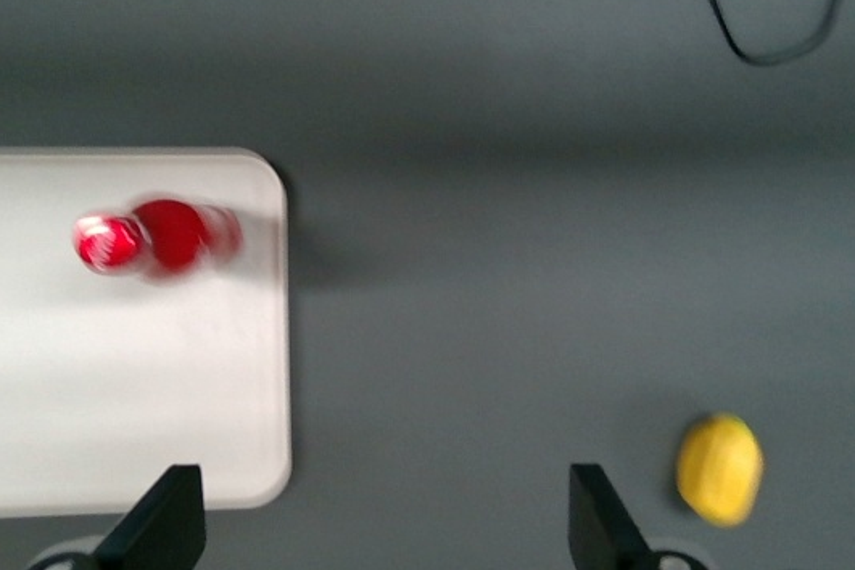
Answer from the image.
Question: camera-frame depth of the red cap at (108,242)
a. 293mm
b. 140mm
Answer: a

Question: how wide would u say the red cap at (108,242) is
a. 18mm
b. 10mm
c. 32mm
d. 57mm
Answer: c

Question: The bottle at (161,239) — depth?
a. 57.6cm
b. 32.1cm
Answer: b

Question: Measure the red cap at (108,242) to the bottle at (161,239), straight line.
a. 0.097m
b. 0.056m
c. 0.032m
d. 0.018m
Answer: c

